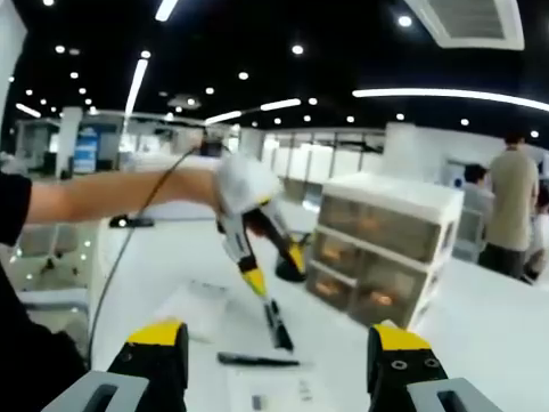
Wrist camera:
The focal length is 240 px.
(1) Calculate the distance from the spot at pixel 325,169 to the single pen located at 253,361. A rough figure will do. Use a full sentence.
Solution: The direct distance between the spot at pixel 325,169 and the single pen located at 253,361 works out to 489 cm.
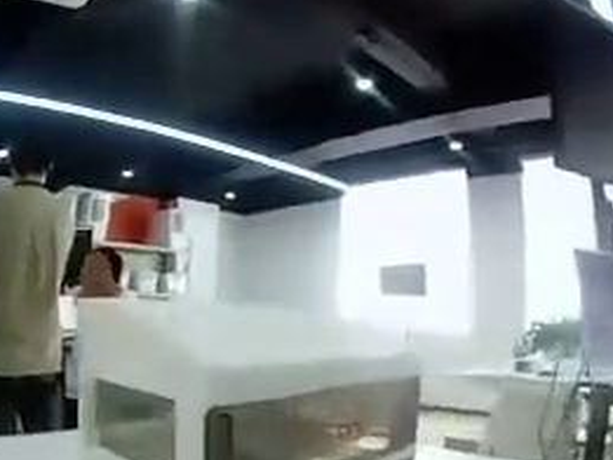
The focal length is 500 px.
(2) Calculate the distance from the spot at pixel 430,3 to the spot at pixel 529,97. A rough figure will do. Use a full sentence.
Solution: The direct distance between the spot at pixel 430,3 and the spot at pixel 529,97 works out to 158 cm.
